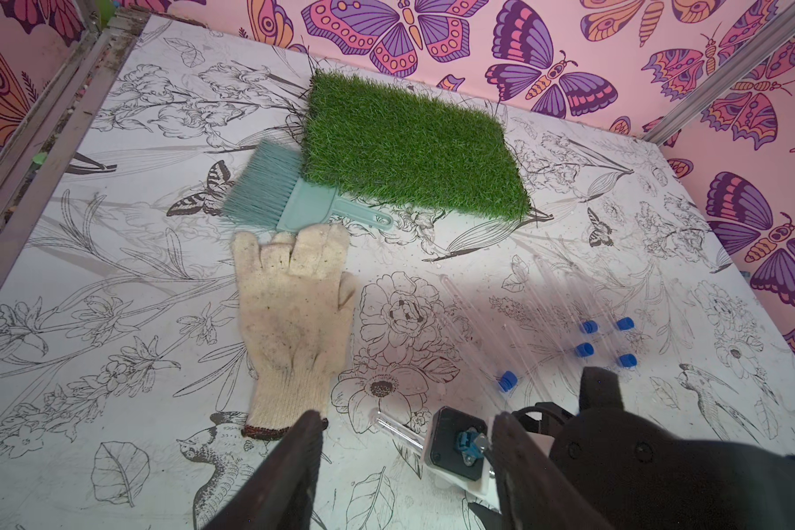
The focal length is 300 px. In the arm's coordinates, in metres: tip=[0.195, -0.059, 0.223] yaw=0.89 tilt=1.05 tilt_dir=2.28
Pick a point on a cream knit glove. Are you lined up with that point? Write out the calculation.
Cream knit glove: pixel (296, 289)
Going straight down, the gripper lands at: (338, 447)
Gap right in the picture ≈ -0.062 m
Gap up in the picture ≈ 0.132 m
Picture right, in the arm's axes = (cos(yaw), sin(yaw)) = (cos(0.89), sin(0.89)) = (0.629, 0.777)
Picture up, in the arm's axes = (-sin(yaw), cos(yaw)) = (-0.777, 0.629)
Move = gap right × picture right + gap up × picture up = -0.062 × (0.629, 0.777) + 0.132 × (-0.777, 0.629) = (-0.142, 0.035) m
Target = tip + move = (0.195, -0.059) + (-0.142, 0.035) = (0.053, -0.024) m
Distance to move = √((-0.142)² + 0.035²) = 0.146 m
Lined up (within 0.02 m)? 0.146 ≥ 0.02, so no
